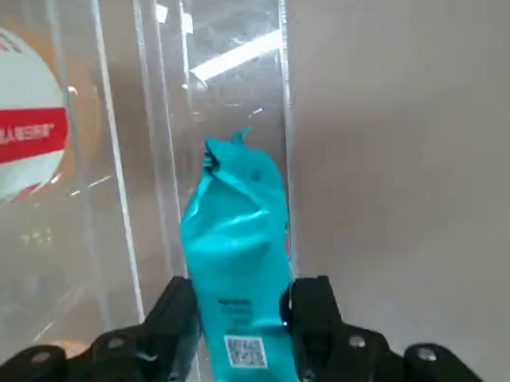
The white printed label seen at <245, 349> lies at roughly 13 cm from the camera.
